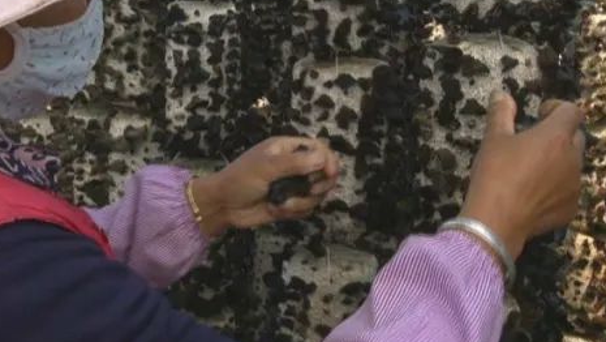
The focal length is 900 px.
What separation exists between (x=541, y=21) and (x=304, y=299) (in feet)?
2.12

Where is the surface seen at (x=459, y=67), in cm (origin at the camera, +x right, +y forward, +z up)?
(24, 144, 16)

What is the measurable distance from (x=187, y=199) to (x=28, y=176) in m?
0.42

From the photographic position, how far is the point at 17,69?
3.05 feet

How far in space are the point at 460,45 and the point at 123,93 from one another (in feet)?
4.67

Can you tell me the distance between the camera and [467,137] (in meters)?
1.48

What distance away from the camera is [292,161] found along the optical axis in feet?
4.24

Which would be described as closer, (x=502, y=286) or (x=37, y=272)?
(x=37, y=272)

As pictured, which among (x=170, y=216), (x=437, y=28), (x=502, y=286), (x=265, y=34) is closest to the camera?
(x=502, y=286)

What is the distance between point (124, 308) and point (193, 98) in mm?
1574

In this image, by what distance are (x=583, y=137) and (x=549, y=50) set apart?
365 millimetres

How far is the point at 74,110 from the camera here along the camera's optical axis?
105 inches

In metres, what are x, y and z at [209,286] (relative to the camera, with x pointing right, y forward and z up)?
(-0.22, 2.14, -0.27)

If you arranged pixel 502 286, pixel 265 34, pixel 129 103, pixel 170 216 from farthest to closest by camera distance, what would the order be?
pixel 129 103 > pixel 265 34 > pixel 170 216 > pixel 502 286

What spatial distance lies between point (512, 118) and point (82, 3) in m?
0.53

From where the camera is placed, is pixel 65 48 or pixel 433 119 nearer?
pixel 65 48

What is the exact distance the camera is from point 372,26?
175cm

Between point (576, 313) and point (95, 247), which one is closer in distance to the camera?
point (95, 247)

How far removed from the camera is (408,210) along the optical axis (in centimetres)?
156

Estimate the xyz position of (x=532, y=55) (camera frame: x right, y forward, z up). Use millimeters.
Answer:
(356, 1439, 182)

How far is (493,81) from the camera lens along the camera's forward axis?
1432mm

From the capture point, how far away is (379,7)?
172 cm

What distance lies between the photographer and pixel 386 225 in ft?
5.37
